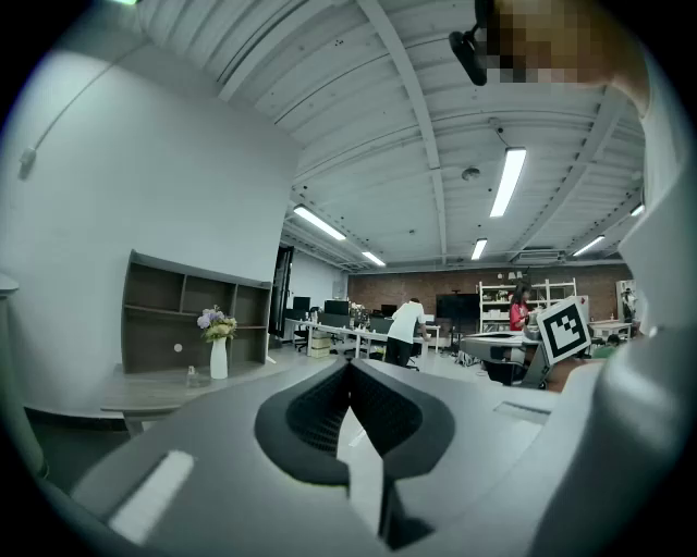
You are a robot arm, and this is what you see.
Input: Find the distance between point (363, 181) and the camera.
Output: It's roughly 2.104 meters from the lens.
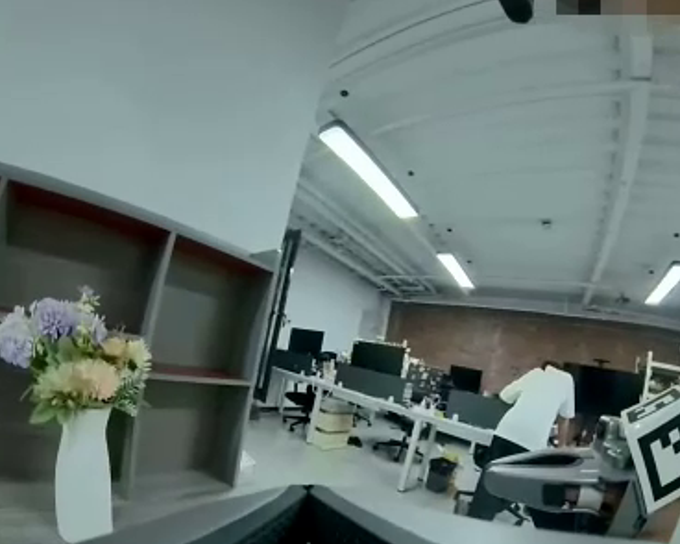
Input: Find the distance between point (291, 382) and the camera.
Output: It's roughly 3.851 meters from the lens.
